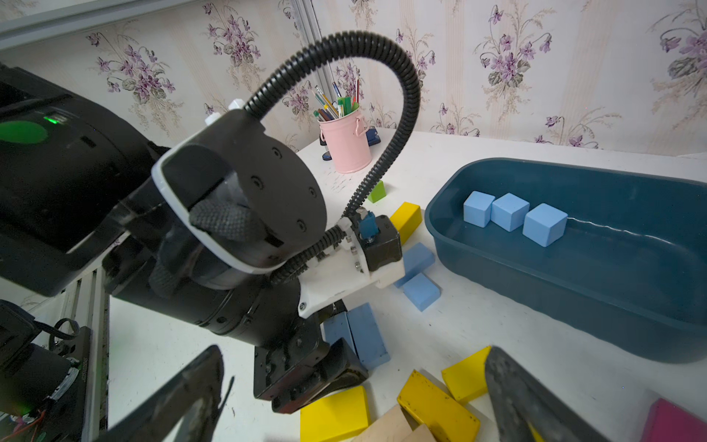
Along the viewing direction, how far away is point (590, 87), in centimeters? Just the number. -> 40
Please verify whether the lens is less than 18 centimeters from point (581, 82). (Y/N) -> N
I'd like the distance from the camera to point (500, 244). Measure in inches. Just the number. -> 12
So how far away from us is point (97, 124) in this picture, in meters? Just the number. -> 0.12
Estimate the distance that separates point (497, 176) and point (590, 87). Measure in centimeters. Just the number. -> 23
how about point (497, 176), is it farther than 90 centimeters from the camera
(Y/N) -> N
